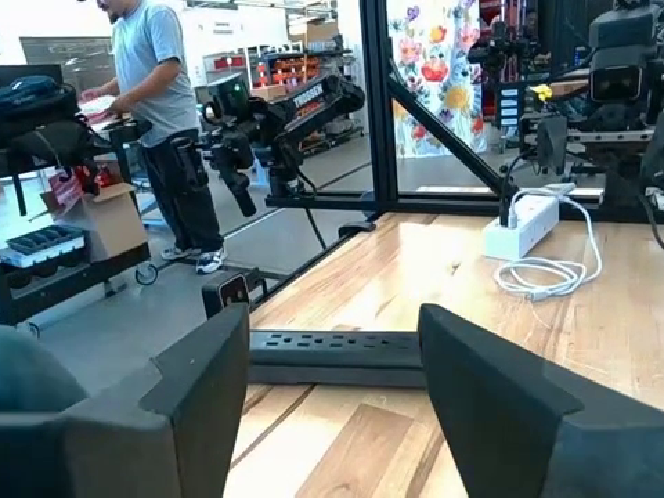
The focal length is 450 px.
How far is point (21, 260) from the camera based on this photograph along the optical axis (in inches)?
74.29

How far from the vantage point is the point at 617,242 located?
593mm

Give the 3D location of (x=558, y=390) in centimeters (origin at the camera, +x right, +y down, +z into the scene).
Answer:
(3.3, 2.1, 6.8)

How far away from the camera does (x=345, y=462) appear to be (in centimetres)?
30.3

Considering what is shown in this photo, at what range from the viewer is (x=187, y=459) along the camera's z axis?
60 mm

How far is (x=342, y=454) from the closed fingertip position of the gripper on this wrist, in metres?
0.236

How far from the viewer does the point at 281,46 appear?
14.861ft

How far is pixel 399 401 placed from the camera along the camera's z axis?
0.354m

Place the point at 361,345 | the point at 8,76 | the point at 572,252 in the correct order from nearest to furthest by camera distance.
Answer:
the point at 361,345 < the point at 572,252 < the point at 8,76

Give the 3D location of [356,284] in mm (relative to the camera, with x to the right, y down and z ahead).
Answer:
(29, 44, 566)

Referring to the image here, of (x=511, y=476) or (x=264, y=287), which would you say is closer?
(x=511, y=476)

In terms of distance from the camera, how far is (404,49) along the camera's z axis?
14.810 feet

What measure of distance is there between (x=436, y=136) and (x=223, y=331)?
717 millimetres

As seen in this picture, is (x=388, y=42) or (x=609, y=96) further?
(x=388, y=42)

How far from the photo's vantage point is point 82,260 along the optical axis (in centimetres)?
212.1

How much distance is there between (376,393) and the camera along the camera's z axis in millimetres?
365

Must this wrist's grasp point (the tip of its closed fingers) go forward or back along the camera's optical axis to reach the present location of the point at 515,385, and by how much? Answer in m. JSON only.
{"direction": "back", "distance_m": 0.039}

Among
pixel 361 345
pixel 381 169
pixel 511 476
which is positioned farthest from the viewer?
pixel 381 169

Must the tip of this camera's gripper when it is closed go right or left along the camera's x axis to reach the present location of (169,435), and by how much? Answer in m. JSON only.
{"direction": "left", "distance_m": 0.021}

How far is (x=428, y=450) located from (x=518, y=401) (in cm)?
26.5

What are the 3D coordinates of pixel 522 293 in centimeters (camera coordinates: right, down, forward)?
(20.3, 4.8, 49.9)

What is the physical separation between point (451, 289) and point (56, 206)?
2060mm

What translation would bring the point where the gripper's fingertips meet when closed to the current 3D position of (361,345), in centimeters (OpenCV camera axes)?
(2.3, 6.2, 26.8)

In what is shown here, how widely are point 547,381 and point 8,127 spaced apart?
225.3 cm

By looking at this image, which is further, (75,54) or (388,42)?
(75,54)

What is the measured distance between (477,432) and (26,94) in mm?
2265

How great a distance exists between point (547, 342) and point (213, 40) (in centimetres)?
443.0
